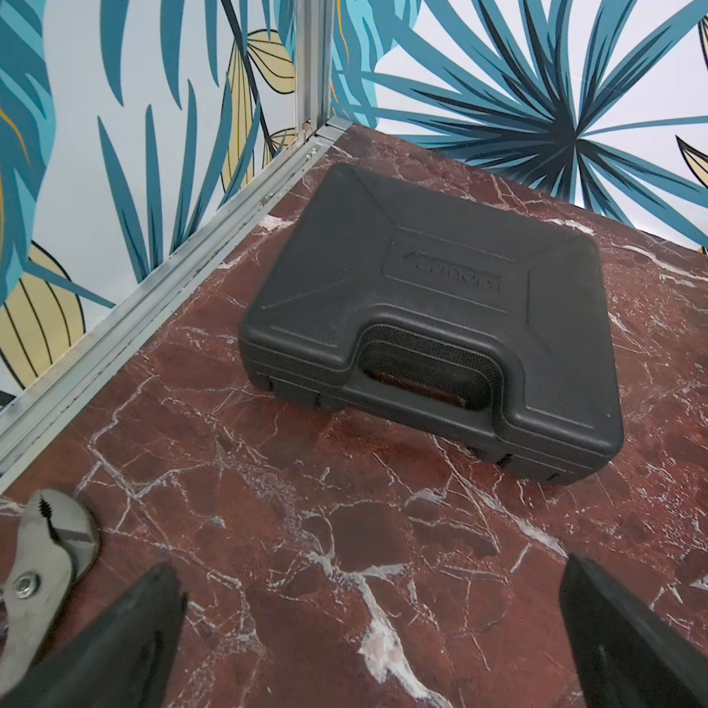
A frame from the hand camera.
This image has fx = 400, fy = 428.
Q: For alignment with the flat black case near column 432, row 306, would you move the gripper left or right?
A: Right.
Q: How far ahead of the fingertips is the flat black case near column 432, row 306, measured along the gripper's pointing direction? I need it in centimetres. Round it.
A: 18 cm.
